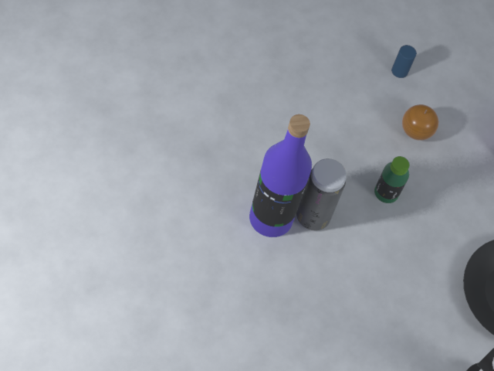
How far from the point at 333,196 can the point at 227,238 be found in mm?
203

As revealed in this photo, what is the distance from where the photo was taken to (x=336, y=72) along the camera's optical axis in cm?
187.3

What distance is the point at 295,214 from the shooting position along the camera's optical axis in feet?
5.42

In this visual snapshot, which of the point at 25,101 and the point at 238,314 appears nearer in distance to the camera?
the point at 238,314

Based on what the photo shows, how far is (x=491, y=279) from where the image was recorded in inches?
66.71

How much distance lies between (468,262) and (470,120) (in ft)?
1.01

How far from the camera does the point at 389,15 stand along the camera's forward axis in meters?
1.96

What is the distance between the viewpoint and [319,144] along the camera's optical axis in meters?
1.79

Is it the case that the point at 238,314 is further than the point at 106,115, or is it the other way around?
the point at 106,115

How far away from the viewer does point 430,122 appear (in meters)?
1.77

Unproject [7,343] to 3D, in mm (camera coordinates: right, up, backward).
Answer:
(-372, -245, -1545)

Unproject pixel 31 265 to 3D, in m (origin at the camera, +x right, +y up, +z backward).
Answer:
(-0.349, -0.129, -1.613)

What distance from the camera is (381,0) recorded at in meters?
1.97

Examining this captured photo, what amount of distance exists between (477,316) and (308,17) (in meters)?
0.67

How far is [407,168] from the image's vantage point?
5.476 ft

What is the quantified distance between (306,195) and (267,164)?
0.13m

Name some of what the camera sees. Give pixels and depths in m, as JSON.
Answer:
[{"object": "jar", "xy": [321, 194], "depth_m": 1.590}, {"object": "bottle", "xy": [282, 181], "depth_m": 1.525}]

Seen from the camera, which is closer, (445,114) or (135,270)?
(135,270)
